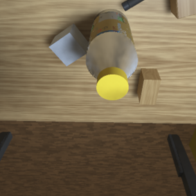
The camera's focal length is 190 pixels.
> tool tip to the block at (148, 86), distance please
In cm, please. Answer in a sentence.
The block at (148, 86) lies roughly 21.7cm from the fingertips.
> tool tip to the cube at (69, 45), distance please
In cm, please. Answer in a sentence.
The cube at (69, 45) lies roughly 18.2cm from the fingertips.
